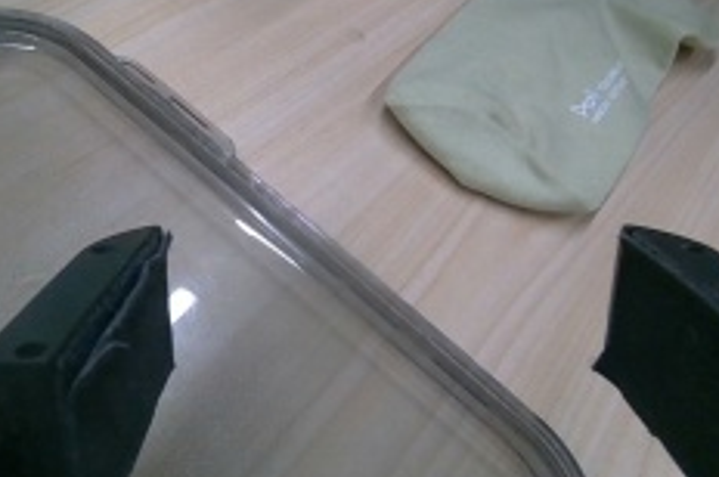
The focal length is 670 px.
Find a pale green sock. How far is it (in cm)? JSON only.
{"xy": [559, 88], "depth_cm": 22.6}
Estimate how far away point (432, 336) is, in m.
0.162
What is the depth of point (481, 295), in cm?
17.6
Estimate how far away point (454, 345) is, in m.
0.163
